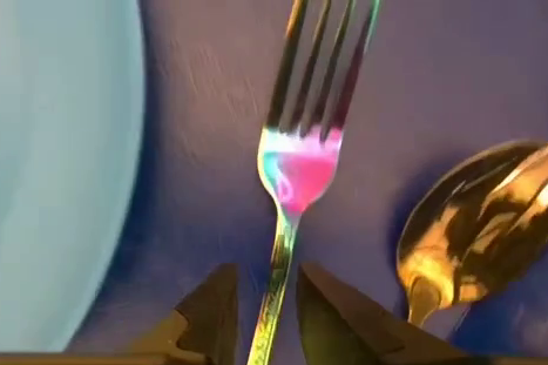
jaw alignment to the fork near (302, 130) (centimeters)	right 1.3, then up 3.8
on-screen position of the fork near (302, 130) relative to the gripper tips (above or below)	above
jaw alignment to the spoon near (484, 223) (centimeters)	right 6.4, then up 1.5
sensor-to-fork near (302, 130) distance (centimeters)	12.1
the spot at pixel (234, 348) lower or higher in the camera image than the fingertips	lower
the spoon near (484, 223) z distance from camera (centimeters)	11.1
